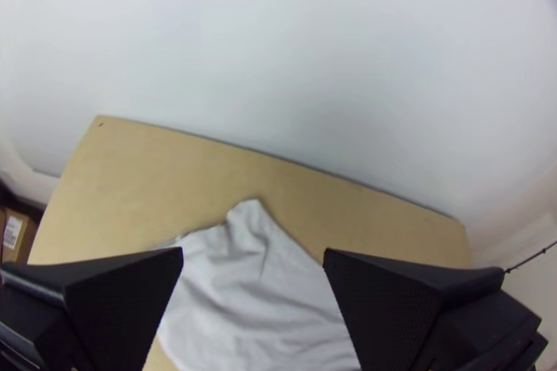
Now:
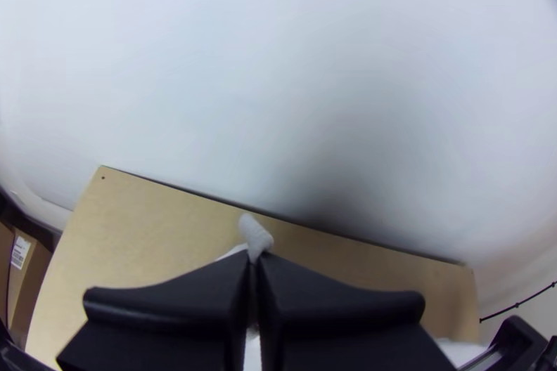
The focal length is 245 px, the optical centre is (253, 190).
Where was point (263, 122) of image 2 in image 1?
[260, 55]
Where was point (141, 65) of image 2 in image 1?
[150, 7]
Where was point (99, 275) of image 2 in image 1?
[97, 215]
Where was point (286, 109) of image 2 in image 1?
[281, 42]
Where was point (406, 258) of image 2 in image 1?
[400, 204]
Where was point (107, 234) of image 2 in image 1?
[106, 175]
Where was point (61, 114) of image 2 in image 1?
[62, 66]
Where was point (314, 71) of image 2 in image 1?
[305, 8]
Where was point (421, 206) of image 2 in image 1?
[411, 147]
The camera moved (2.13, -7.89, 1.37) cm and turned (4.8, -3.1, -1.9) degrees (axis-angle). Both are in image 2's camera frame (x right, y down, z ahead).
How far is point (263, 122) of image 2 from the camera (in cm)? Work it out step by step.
Same point in image 1: (260, 55)
Lens distortion: too large to triangulate
Depth ≈ 31.9 cm
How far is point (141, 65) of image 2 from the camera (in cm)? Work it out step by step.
Same point in image 1: (150, 7)
Lens distortion: too large to triangulate
Depth ≈ 25.6 cm
